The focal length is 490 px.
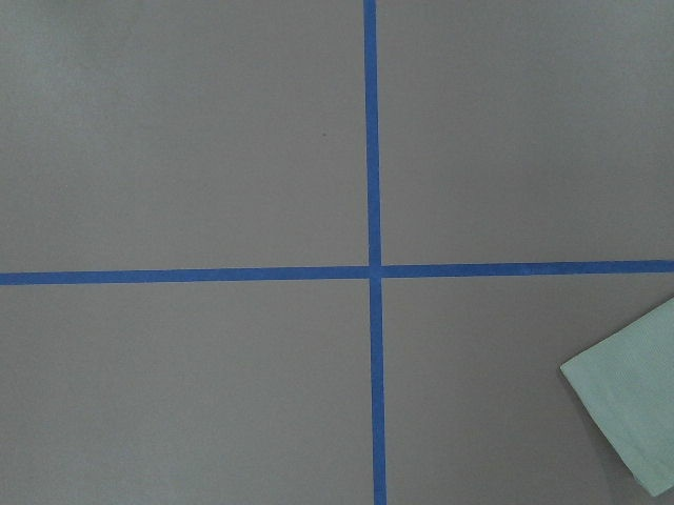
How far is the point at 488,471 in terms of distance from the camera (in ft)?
1.266

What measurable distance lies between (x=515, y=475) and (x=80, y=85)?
47.3 cm

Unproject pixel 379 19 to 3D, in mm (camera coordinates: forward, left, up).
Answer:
(400, -34, 193)

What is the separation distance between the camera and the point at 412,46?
0.399 metres

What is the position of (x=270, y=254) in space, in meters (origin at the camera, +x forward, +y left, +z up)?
(0.396, 0.055, 0.001)

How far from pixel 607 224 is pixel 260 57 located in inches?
12.23

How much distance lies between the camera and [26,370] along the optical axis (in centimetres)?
39.8

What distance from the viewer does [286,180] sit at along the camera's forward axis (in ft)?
1.306

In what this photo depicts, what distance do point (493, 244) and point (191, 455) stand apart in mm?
295

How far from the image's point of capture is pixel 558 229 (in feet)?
1.283

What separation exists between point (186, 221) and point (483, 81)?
266 mm

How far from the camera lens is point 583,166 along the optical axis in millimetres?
392

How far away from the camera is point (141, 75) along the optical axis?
40.4 cm

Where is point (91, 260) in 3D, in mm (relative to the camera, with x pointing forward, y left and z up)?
(400, 201, -4)

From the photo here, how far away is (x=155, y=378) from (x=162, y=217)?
0.429 ft

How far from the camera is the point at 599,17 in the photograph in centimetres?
39.6

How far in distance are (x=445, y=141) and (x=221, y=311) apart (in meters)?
0.228

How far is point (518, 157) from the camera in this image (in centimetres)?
39.4
